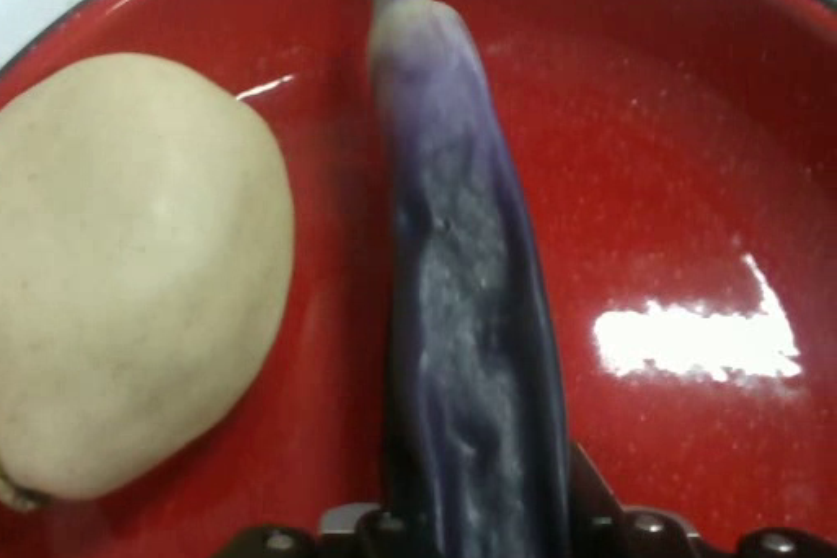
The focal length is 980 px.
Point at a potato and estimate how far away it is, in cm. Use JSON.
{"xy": [110, 270], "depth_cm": 17.9}
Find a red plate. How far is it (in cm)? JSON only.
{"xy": [705, 139], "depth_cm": 23.5}
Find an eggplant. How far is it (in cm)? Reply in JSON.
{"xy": [469, 336], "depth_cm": 17.5}
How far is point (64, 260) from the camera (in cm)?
18.0
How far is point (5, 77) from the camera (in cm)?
22.8
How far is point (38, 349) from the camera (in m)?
0.180
